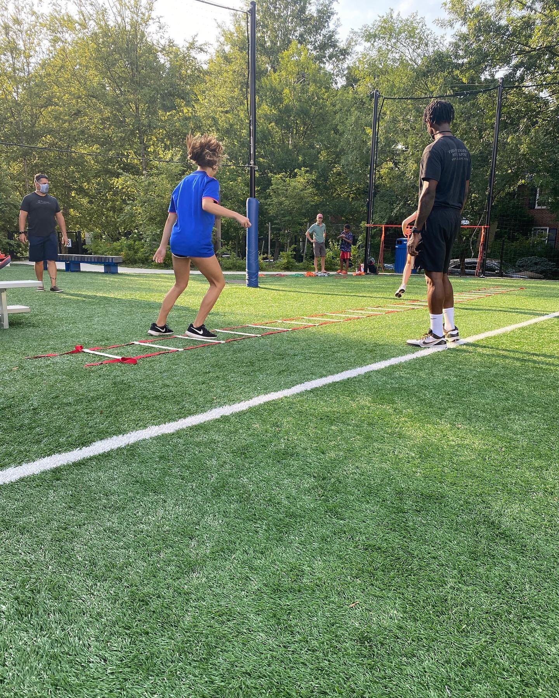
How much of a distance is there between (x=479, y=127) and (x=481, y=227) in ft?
32.8

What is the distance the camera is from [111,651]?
124 centimetres

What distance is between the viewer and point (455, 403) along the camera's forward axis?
10.7 ft

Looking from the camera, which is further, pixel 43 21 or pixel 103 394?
pixel 43 21

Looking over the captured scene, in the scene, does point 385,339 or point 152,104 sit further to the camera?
point 152,104

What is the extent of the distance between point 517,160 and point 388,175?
24.6ft

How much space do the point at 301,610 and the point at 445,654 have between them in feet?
1.25

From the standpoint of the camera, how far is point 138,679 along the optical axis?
116cm

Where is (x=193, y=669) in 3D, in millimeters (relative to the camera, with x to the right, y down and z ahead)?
(-206, 766, 1184)

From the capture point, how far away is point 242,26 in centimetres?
3431

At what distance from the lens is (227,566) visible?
1.57 meters

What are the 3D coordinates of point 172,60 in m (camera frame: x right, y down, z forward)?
(-6.93, -18.79, 32.25)

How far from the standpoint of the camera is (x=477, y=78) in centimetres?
2605

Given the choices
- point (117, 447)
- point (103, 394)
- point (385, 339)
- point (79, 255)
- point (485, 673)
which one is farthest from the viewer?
point (79, 255)

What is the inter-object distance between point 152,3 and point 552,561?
117 feet

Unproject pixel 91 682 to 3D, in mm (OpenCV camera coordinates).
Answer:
(-437, 776, 1152)

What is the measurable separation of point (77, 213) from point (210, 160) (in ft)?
99.9

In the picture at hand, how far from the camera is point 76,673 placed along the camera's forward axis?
1174mm

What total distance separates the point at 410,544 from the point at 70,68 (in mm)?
36039

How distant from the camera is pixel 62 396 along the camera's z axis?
3328 mm

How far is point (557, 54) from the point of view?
78.1 feet

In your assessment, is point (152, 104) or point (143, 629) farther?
point (152, 104)

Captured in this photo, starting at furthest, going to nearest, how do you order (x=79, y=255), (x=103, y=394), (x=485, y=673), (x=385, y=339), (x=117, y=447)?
1. (x=79, y=255)
2. (x=385, y=339)
3. (x=103, y=394)
4. (x=117, y=447)
5. (x=485, y=673)
